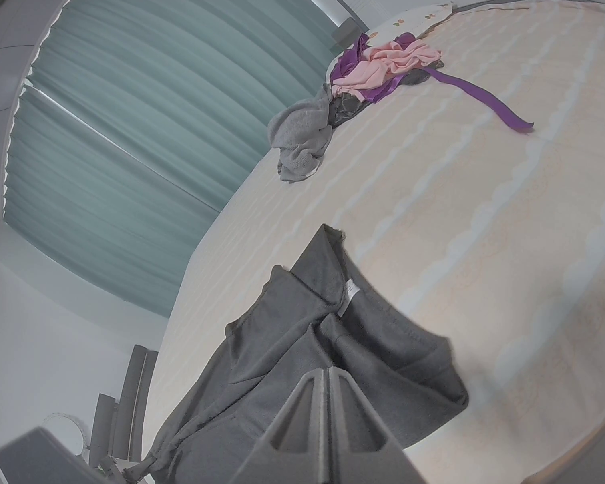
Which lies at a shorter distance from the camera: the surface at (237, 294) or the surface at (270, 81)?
the surface at (237, 294)

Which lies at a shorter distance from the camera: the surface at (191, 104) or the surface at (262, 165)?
the surface at (262, 165)

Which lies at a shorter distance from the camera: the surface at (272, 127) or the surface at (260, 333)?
the surface at (260, 333)

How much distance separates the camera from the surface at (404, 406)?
3.2 inches

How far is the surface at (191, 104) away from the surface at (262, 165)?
33.1 inches

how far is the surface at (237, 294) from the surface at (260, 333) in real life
6.5 inches

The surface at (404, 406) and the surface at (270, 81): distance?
69.4 inches

